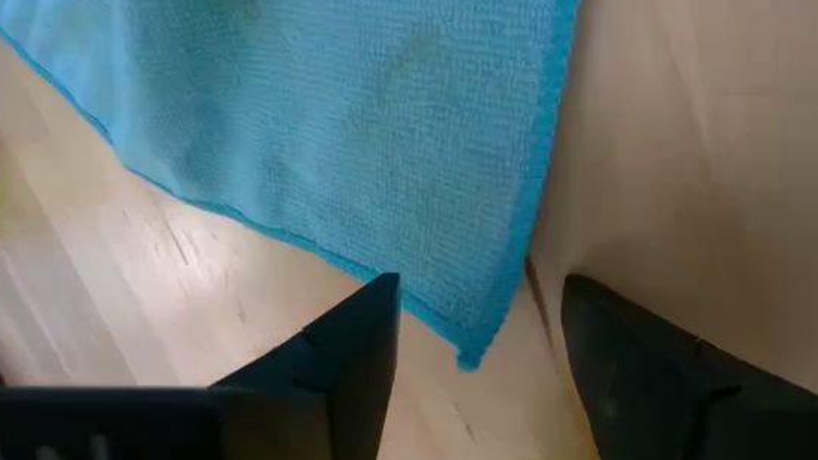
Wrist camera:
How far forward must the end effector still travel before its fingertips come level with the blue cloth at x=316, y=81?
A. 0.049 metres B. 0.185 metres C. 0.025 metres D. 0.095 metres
C
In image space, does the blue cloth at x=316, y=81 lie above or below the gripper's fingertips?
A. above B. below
A
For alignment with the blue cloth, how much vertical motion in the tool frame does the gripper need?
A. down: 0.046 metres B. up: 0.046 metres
B
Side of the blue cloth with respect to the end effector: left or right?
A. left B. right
A
